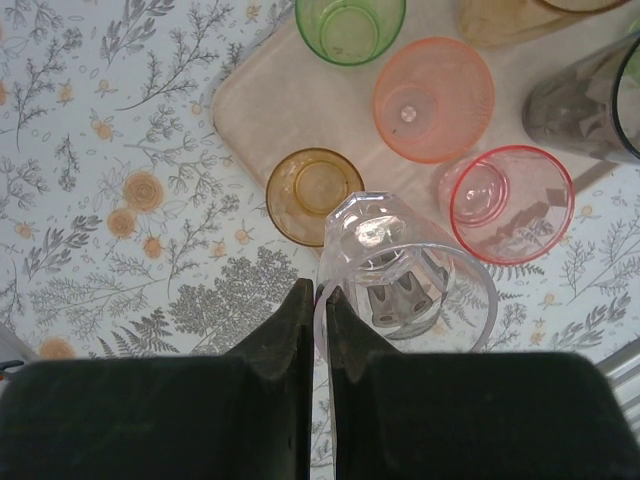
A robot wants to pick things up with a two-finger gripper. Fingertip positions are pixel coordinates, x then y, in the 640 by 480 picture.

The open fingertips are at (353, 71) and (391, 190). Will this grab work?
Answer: No

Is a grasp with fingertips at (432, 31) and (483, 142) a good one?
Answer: Yes

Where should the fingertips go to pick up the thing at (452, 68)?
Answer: [[402, 43], [449, 164]]

